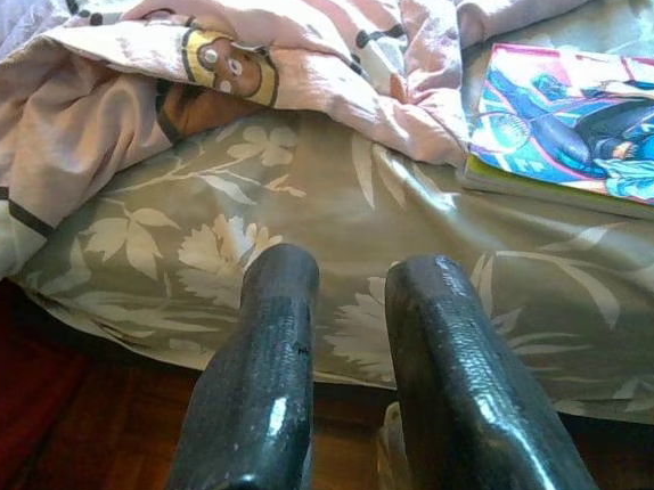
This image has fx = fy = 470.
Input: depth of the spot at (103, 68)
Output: 13.5 inches
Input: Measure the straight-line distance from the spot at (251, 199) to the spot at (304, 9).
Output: 6.0 inches
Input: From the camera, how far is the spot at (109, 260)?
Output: 14.7 inches
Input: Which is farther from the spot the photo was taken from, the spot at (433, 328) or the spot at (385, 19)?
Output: The spot at (385, 19)
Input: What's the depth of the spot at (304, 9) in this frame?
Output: 13.8 inches
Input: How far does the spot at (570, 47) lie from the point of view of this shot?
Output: 15.2 inches
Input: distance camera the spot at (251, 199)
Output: 13.8 inches
